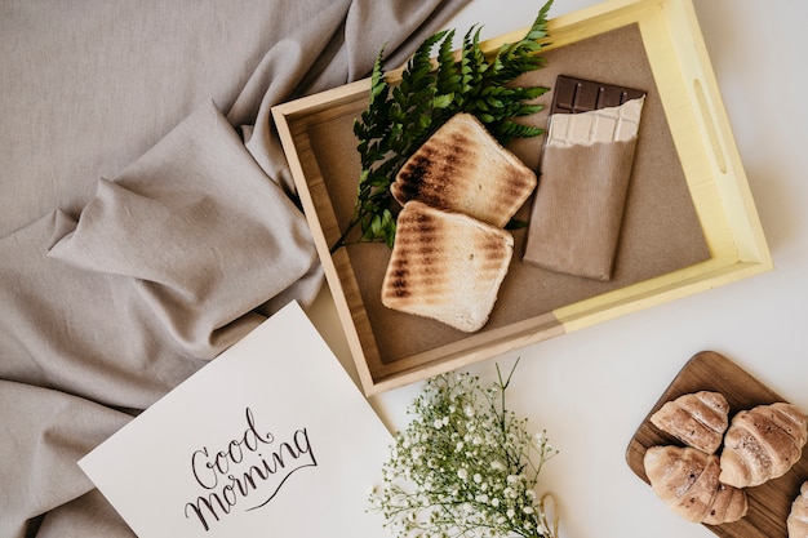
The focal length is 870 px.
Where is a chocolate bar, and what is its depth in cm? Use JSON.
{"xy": [587, 96], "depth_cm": 70.9}
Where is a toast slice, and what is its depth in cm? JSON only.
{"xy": [466, 173], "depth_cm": 70.6}
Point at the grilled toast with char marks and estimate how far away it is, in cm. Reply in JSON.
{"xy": [445, 266], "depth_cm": 70.5}
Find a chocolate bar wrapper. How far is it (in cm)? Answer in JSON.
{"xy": [580, 208], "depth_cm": 71.0}
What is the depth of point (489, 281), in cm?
70.8
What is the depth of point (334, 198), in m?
0.73
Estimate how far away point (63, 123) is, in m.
0.74
